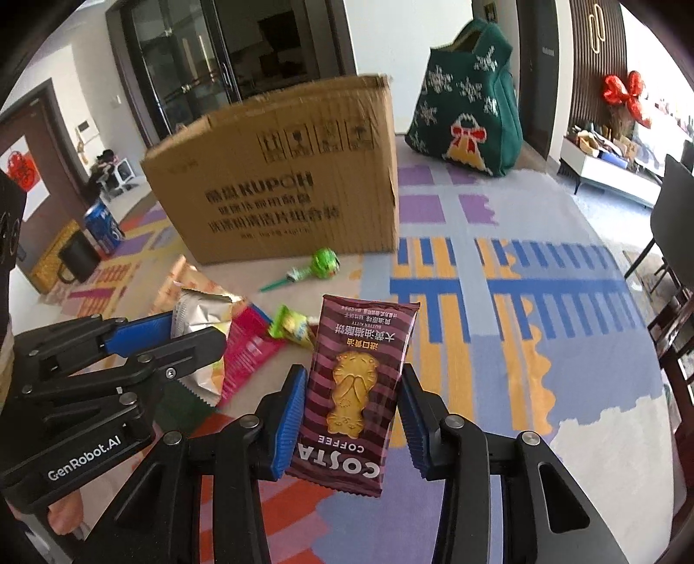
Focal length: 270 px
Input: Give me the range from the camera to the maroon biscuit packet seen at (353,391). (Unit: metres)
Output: I'd say 0.107 m.
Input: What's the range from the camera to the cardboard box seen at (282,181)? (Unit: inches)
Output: Somewhere near 7.5 in.
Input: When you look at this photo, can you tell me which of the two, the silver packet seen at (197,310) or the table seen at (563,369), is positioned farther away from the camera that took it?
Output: The table sits farther back.
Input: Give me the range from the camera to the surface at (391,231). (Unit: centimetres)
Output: Somewhere near 22.5 cm.
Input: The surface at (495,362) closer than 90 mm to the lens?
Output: No
